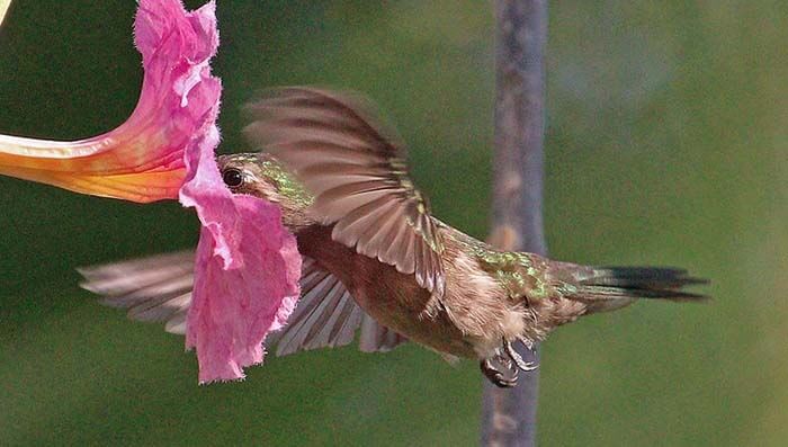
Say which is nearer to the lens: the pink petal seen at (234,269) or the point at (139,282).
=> the pink petal seen at (234,269)
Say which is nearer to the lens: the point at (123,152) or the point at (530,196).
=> the point at (123,152)
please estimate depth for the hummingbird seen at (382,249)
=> roughly 22.3 centimetres
